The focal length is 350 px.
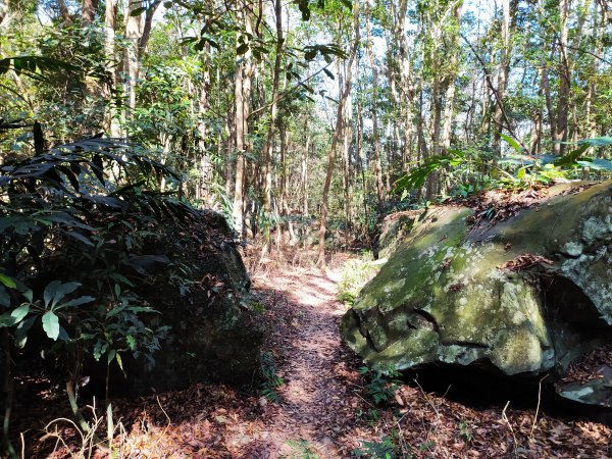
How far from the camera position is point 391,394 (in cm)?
400

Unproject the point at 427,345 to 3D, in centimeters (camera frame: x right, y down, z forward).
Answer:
(143, 136, 412)

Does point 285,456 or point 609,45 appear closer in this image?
point 285,456

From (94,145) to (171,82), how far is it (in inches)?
165

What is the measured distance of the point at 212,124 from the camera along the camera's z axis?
671 centimetres

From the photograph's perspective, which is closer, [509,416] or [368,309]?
[509,416]

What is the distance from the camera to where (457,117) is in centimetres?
2541

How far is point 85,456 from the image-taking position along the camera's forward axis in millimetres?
2711

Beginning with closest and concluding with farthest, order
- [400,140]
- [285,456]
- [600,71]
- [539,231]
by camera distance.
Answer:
1. [285,456]
2. [539,231]
3. [600,71]
4. [400,140]

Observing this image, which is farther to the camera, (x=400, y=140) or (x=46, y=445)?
(x=400, y=140)

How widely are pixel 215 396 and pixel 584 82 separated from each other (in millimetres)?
19216

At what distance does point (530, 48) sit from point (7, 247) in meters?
15.5

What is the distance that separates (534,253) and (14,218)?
187 inches

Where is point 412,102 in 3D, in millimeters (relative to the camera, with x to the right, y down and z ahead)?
(4341, -5172, 14266)

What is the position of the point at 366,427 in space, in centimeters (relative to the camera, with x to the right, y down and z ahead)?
(66, 215, 380)

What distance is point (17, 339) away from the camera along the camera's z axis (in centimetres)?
192

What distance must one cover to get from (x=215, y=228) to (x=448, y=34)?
41.0 feet

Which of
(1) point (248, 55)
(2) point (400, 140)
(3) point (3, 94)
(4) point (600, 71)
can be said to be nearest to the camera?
(3) point (3, 94)

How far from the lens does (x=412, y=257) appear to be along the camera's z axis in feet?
17.8

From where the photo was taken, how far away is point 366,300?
17.3 ft

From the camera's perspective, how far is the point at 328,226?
74.2 feet

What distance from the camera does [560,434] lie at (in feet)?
11.4

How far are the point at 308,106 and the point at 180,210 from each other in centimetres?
2222
